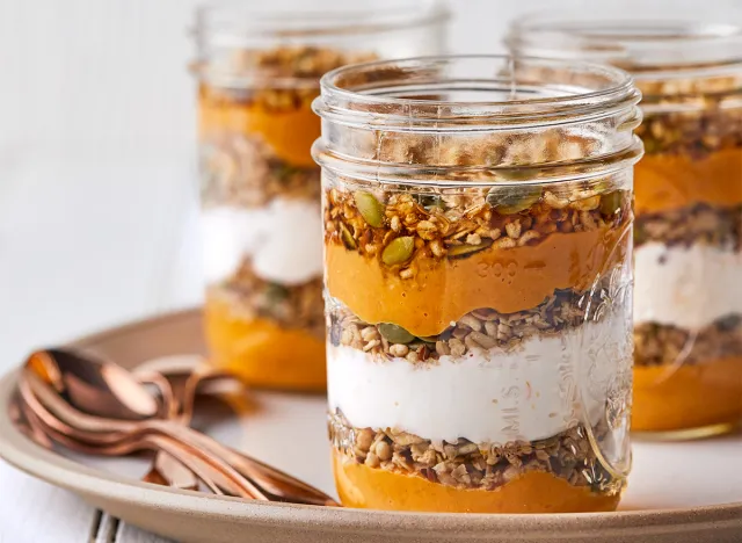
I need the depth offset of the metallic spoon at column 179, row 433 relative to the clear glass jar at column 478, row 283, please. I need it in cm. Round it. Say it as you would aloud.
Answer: nine centimetres
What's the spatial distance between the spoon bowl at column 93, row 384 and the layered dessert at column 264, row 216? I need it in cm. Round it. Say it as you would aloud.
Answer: eight centimetres
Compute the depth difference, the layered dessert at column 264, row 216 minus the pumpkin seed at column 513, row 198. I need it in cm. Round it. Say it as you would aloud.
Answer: fifteen centimetres
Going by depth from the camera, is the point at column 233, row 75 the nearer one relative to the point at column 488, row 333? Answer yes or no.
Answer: no
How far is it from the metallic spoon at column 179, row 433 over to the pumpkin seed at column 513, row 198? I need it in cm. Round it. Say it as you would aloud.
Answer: fifteen centimetres
